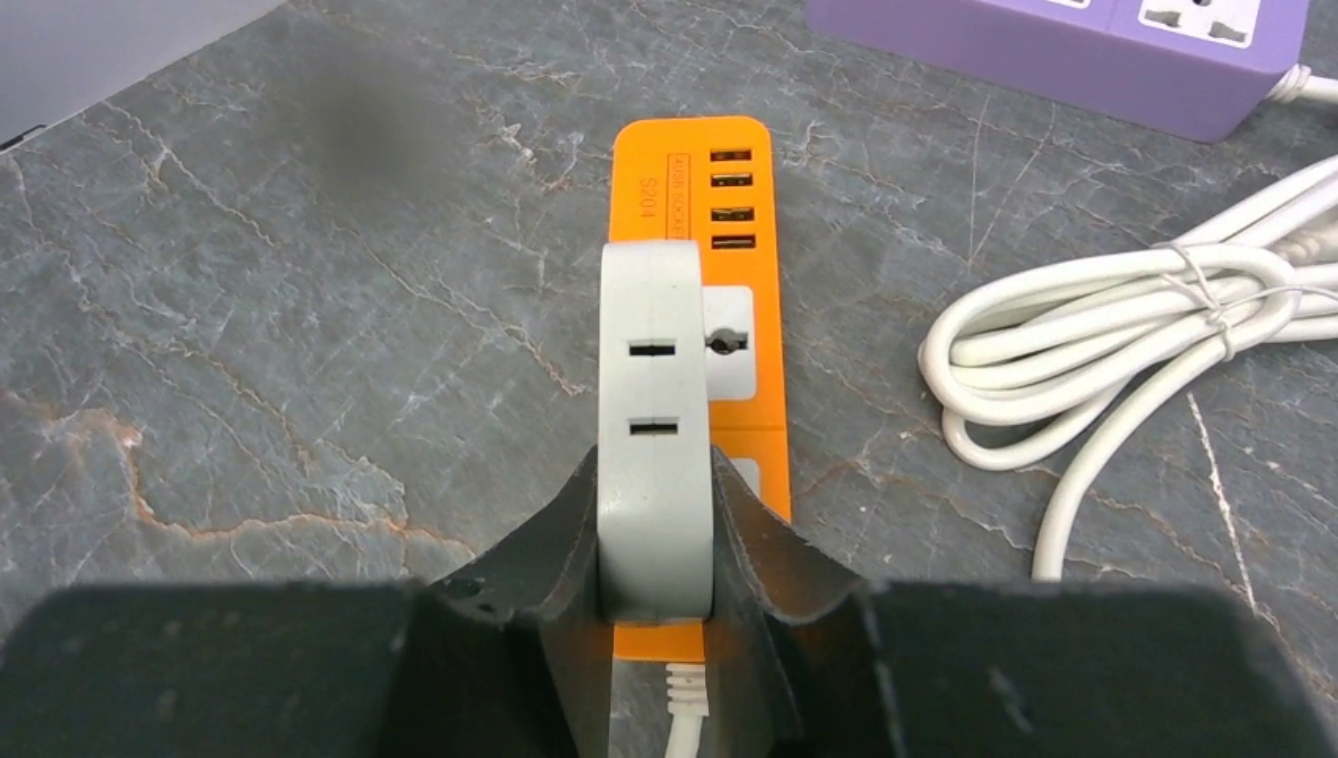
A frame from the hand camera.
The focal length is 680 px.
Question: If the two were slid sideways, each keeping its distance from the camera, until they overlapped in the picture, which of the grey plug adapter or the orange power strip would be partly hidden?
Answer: The orange power strip.

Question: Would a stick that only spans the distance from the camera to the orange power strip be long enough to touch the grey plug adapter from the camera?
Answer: Yes.

